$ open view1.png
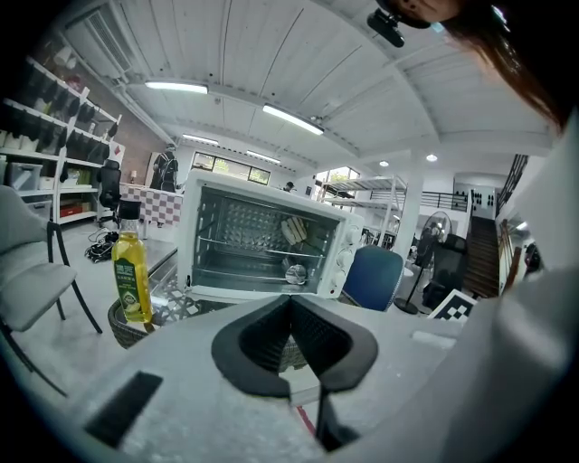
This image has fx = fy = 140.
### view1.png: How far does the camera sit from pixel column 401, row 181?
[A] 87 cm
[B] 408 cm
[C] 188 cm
C

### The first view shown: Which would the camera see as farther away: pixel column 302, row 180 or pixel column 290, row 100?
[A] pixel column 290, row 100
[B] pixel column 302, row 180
B

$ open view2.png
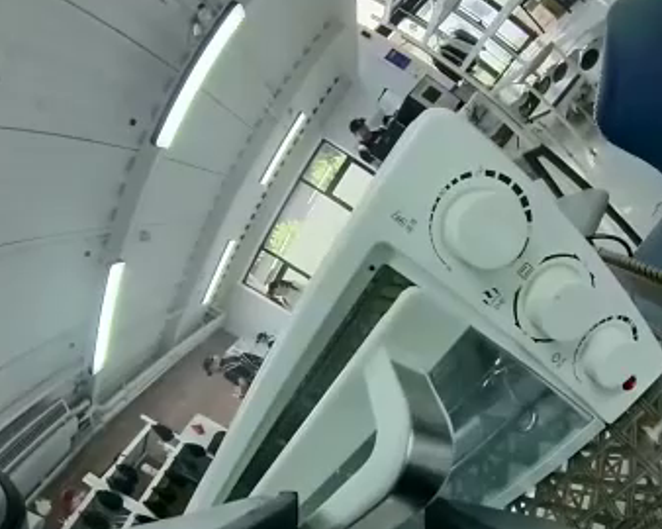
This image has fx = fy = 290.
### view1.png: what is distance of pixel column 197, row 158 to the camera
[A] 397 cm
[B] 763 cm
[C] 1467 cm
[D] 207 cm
A

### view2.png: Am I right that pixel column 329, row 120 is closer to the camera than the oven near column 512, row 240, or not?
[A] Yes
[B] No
B

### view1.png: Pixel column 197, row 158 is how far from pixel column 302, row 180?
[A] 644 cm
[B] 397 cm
B

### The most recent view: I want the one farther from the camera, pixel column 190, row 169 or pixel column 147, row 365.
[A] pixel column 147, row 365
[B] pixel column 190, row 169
A

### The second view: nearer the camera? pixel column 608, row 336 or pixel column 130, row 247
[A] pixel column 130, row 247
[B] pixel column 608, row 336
B

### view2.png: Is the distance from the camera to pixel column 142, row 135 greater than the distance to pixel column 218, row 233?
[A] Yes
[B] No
B

